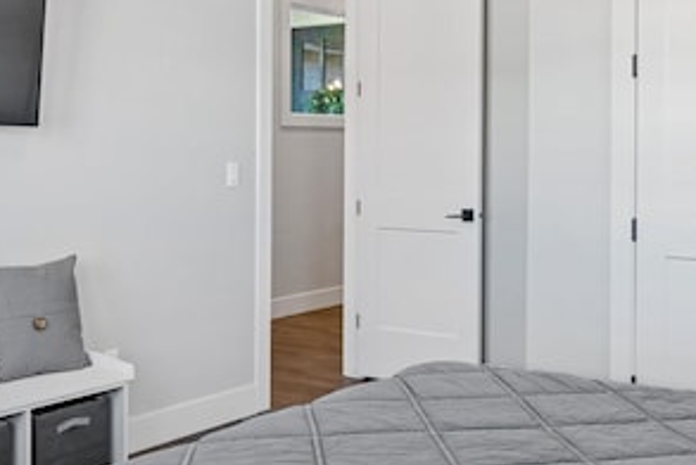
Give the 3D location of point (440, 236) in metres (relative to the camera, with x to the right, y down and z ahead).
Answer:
(0.47, 0.01, 4.91)

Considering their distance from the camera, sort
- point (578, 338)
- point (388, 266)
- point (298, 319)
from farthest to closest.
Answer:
point (298, 319) > point (388, 266) > point (578, 338)

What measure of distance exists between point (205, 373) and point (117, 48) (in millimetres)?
1495

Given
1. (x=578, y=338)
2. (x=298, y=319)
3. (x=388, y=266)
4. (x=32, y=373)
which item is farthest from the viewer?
(x=298, y=319)

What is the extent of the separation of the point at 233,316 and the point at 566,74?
1.88 m

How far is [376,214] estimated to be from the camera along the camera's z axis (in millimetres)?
5119

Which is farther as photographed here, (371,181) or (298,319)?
(298,319)

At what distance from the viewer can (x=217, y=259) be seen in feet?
14.6

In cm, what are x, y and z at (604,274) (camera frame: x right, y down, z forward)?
(104, 17, 389)

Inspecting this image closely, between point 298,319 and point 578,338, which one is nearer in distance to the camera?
point 578,338

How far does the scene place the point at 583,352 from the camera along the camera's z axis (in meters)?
3.99

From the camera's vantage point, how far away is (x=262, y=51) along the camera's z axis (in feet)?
15.0

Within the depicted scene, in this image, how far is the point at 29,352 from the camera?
11.0ft

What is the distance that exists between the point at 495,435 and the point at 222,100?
274 centimetres

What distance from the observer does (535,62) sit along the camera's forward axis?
3992 mm

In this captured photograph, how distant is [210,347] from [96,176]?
100 centimetres

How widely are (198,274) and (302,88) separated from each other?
323 cm

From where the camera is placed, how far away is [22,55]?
3.49 m

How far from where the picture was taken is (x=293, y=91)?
722cm

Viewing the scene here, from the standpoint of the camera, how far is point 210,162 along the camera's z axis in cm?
437

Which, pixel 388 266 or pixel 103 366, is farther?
pixel 388 266

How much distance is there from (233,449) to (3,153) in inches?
81.6

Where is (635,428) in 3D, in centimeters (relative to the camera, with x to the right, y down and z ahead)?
(60, 41, 205)
